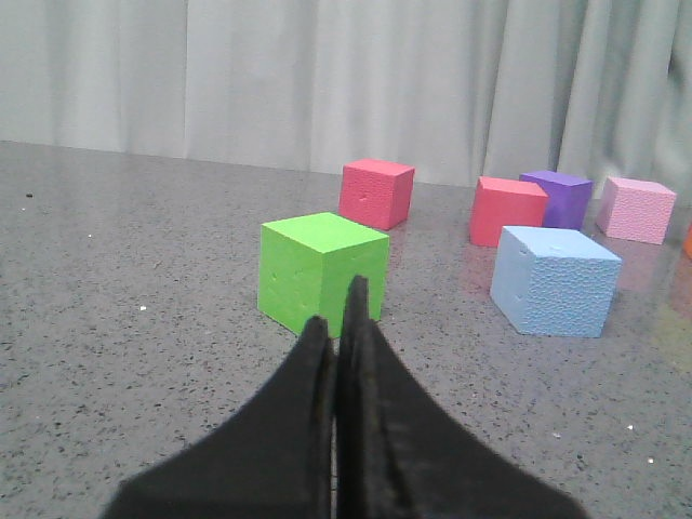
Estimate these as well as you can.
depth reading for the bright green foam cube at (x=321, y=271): 0.308 m
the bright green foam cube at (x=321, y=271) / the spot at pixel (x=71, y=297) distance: 0.173 m
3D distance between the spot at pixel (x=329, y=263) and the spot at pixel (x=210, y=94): 0.528 m
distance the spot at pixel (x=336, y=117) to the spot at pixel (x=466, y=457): 0.737 m
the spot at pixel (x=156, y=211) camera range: 0.542 m
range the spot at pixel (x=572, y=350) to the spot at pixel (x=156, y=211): 0.404 m
